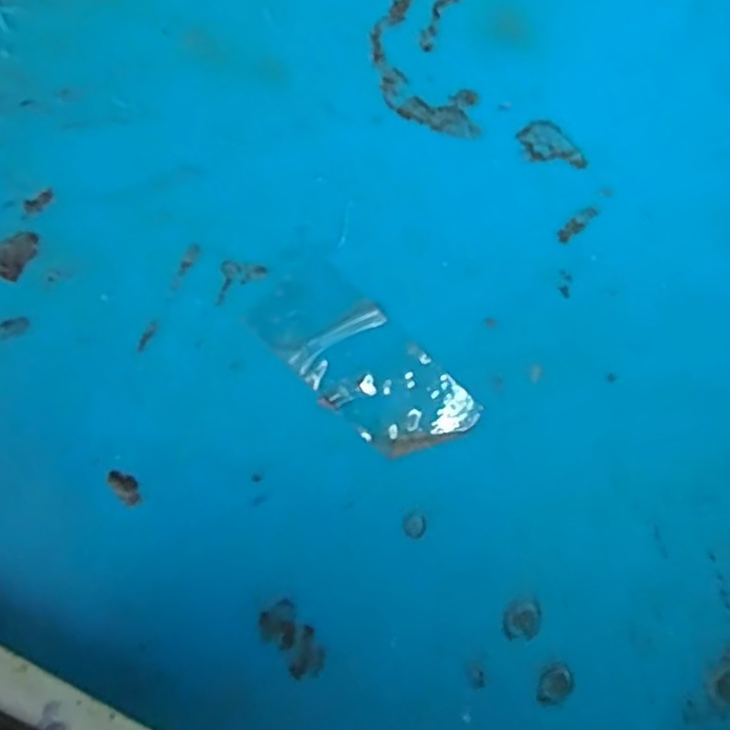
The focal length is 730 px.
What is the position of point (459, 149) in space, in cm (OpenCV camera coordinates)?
(1.2, -2.7, 9.2)

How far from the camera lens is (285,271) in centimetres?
8.7

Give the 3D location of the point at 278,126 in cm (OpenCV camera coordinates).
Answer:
(-1.1, -3.1, 9.3)

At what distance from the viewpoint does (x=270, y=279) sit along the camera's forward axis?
8.7cm

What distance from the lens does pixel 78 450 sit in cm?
8.2

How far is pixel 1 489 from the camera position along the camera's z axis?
80 mm

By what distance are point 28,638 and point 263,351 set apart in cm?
4.0

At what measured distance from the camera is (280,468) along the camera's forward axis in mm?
82

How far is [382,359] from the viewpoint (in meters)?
0.085

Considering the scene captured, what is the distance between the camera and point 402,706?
0.076 m

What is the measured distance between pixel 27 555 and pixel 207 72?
0.063 metres

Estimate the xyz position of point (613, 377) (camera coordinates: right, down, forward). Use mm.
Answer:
(29, 1, 85)

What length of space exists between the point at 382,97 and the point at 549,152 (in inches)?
0.88

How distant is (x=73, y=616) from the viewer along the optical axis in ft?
0.255

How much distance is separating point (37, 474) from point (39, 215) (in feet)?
0.102

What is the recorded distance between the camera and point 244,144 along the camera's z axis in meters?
0.093
